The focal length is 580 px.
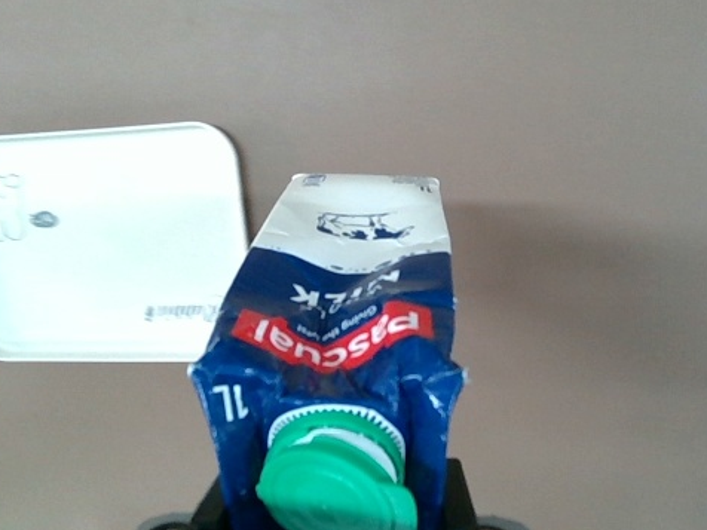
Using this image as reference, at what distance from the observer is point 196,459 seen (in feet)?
1.965

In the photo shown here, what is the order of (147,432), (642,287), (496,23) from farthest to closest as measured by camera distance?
(147,432)
(642,287)
(496,23)

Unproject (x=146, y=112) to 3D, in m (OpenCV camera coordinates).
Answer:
(-0.180, -0.133, 0.514)

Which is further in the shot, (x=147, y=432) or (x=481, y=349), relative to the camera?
(x=147, y=432)

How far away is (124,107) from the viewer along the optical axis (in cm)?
51.6

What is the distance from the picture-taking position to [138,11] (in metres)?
0.491

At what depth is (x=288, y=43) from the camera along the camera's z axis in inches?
18.66

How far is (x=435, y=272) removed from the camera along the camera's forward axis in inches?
6.28

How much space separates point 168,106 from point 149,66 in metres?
0.036

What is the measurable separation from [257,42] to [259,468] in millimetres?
423

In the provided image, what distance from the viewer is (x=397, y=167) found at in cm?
48.2

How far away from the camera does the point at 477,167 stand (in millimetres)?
469

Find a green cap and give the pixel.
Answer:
(336, 489)

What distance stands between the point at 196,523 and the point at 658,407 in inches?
19.04

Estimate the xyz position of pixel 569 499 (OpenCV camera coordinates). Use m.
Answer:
(0.207, 0.225, 0.531)

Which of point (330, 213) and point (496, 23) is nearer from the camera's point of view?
point (330, 213)

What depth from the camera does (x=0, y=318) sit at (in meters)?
0.602

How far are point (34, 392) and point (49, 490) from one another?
12.2cm
